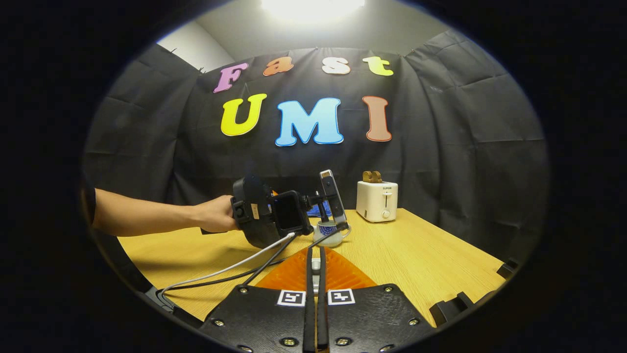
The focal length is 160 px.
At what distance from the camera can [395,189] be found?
516 millimetres

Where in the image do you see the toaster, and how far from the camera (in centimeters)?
(377, 201), 52.1 centimeters

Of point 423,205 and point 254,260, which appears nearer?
point 254,260

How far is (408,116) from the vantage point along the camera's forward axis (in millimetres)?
725

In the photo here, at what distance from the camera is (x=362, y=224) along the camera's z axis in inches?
20.97

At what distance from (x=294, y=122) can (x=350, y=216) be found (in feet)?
1.963

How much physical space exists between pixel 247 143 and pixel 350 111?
59.7cm

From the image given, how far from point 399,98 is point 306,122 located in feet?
2.002

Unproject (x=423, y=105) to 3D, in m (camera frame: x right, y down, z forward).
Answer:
(0.658, -0.512, 0.664)

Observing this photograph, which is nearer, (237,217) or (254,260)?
(237,217)

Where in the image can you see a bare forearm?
[147, 218]

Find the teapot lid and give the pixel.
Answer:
(316, 266)

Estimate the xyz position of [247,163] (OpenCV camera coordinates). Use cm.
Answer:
(-36.1, -10.4, 79.1)

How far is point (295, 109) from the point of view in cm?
77.4

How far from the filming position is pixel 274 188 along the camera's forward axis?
2.599 ft

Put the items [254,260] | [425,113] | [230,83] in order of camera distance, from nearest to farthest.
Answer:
1. [254,260]
2. [425,113]
3. [230,83]

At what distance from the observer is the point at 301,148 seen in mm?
773

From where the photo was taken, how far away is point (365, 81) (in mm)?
751

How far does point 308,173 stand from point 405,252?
0.593 m

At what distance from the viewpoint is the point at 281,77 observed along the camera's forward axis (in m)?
0.787
